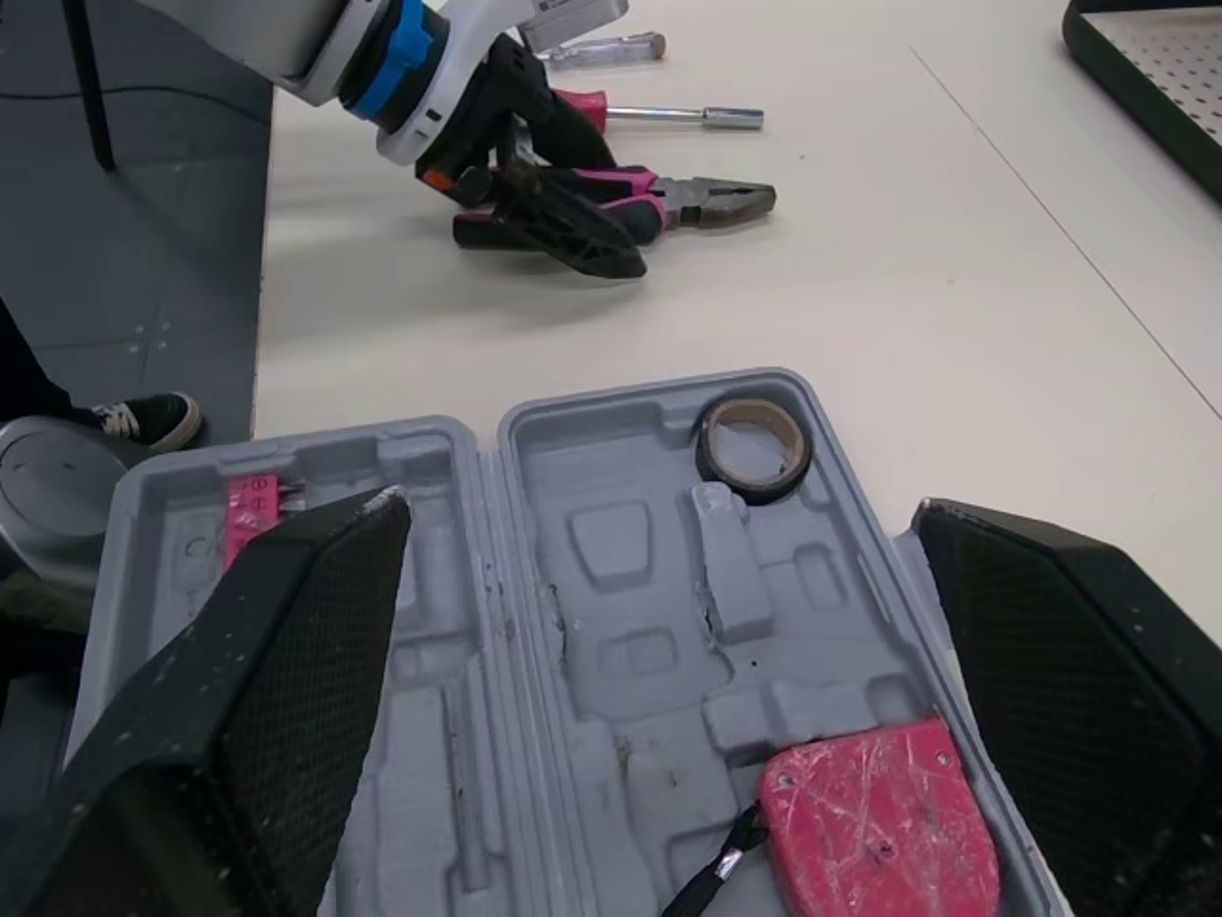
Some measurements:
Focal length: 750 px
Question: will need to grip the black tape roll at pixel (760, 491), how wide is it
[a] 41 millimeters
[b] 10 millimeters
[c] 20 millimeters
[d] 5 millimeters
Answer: a

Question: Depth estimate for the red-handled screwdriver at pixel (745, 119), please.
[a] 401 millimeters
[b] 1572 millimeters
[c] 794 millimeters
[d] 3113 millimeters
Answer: a

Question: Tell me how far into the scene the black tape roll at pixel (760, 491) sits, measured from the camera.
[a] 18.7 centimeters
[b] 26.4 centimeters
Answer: b

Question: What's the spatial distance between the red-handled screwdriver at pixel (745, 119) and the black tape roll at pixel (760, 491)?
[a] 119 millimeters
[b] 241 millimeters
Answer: b

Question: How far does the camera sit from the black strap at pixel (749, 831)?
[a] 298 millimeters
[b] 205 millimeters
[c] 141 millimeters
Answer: b

